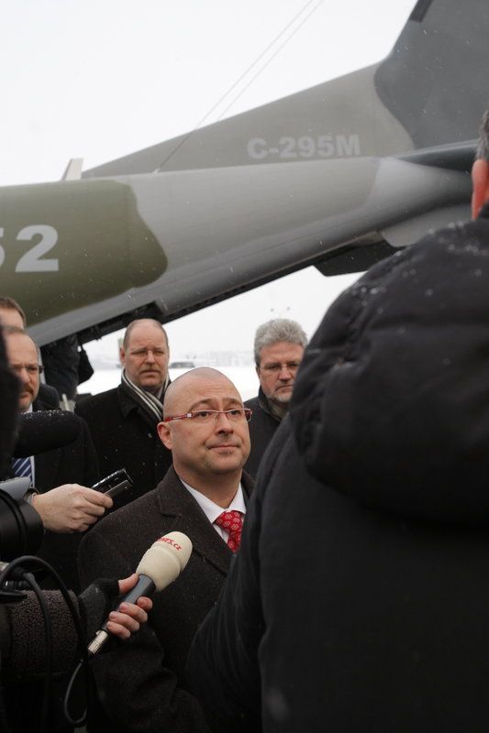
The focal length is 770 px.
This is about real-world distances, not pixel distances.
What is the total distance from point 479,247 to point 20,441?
3.34 ft

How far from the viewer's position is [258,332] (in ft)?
12.5

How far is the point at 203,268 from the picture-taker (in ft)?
22.5

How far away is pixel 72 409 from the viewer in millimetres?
5609

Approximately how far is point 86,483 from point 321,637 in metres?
2.20

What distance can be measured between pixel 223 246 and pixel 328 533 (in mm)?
6149

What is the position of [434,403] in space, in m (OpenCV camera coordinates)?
(0.17, 0.03, 0.70)

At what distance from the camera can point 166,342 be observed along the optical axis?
12.4ft

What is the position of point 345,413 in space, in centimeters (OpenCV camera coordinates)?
(10, 4, 73)

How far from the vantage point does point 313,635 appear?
0.82 metres

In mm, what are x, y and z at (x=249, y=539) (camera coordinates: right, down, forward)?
(6, 222, 991)

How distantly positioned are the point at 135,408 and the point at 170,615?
1.72 metres

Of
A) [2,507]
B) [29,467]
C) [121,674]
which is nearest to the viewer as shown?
[2,507]

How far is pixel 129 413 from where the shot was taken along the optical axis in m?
3.50

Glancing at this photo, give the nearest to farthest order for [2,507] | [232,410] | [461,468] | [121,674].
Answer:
[461,468] → [2,507] → [121,674] → [232,410]

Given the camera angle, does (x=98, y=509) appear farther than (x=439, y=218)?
No

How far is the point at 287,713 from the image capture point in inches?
32.9

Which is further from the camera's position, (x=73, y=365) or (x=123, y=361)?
(x=73, y=365)

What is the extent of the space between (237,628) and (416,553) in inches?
14.3

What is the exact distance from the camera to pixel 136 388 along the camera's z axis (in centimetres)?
354

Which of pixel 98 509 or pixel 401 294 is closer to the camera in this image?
pixel 401 294

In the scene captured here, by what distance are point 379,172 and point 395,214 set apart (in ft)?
1.38

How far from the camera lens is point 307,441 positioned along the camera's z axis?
78 cm
